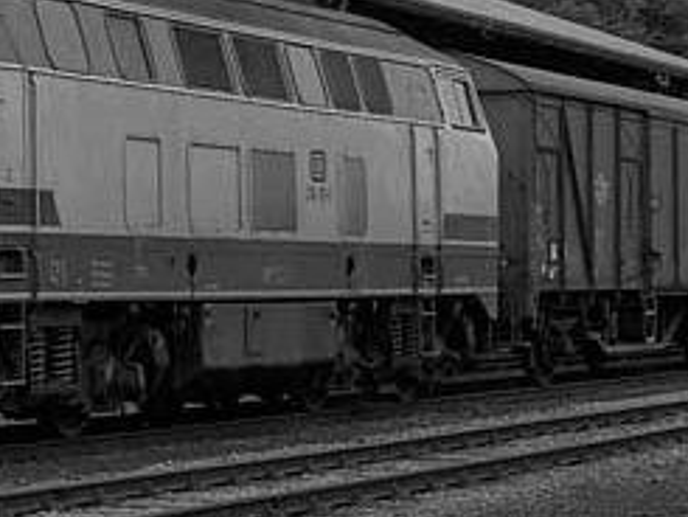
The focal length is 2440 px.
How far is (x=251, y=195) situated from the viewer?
20046mm

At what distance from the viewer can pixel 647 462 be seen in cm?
1895

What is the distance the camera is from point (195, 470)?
1616 centimetres

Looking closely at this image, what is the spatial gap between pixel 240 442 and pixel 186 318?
1069 mm

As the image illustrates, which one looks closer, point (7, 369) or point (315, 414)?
point (7, 369)

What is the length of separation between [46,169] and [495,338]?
11.0 metres

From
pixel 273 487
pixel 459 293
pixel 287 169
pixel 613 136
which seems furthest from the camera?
pixel 613 136

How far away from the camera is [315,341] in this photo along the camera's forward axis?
842 inches

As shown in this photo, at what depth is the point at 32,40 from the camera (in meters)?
17.1

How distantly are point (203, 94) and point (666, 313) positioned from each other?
50.3ft

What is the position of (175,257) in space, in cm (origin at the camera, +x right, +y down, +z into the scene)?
(-130, -1, 1888)

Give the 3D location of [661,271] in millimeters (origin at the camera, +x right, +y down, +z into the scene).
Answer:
(3994, 152, 31312)

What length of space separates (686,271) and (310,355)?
1209cm

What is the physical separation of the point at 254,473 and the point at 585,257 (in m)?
12.5

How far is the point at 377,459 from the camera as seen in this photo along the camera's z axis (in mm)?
18377

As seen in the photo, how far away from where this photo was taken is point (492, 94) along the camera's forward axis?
90.5ft

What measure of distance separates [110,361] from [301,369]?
3.97m

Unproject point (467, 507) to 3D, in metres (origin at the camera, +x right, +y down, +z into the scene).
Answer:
(0.78, 1.57, 15.65)

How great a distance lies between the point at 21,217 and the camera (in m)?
16.8

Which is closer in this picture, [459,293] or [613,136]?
[459,293]

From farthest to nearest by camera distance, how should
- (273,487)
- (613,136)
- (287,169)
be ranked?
(613,136)
(287,169)
(273,487)

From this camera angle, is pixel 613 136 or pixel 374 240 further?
pixel 613 136

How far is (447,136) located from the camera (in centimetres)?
2421
